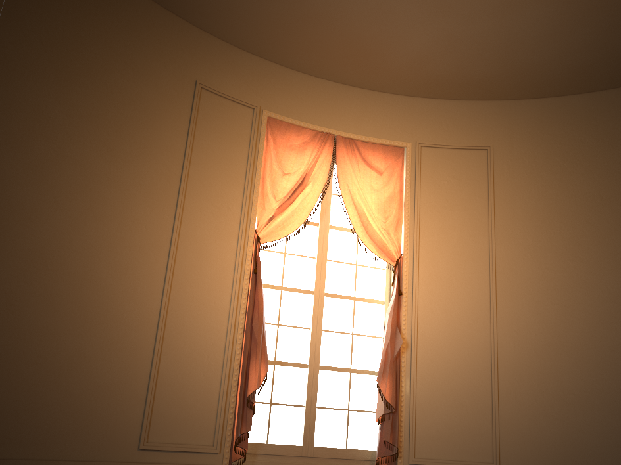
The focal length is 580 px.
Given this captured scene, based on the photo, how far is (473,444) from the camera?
446 cm

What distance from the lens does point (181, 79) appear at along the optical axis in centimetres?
469

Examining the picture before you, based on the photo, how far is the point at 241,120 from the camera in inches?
194

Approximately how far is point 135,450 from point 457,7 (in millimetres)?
3891

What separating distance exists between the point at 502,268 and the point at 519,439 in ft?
4.61

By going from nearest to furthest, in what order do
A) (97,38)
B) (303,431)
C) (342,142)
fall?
(97,38), (303,431), (342,142)

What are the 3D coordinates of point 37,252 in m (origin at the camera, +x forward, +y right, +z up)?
(3.62, -1.65, -0.12)

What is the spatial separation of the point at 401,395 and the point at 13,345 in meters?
2.79

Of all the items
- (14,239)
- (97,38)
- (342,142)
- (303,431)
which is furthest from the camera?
(342,142)

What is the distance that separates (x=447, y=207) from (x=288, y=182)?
4.70 ft

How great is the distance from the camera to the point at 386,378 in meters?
4.55

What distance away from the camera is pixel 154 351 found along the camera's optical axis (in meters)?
4.02

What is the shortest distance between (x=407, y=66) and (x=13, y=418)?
3.99 metres

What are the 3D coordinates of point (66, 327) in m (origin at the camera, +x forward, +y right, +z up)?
(3.67, -1.52, -0.59)

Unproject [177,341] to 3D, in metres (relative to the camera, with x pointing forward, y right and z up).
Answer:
(4.15, -0.94, -0.77)

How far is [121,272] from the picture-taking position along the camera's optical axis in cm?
401

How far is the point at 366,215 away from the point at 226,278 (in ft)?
4.54

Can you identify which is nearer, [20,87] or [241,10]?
[20,87]

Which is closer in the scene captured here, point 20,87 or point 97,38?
point 20,87

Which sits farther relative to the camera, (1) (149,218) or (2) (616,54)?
(2) (616,54)

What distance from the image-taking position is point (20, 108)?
3.67 meters

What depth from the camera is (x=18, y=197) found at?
3576 mm

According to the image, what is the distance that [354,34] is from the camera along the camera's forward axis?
4.81 meters
